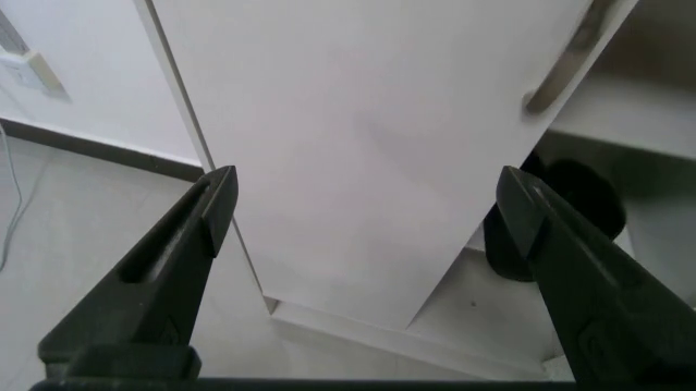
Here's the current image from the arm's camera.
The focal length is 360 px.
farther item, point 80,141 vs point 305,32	point 80,141
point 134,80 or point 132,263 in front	point 132,263
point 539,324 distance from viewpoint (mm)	689
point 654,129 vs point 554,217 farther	point 654,129
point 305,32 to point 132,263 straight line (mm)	199
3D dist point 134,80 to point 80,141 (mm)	355
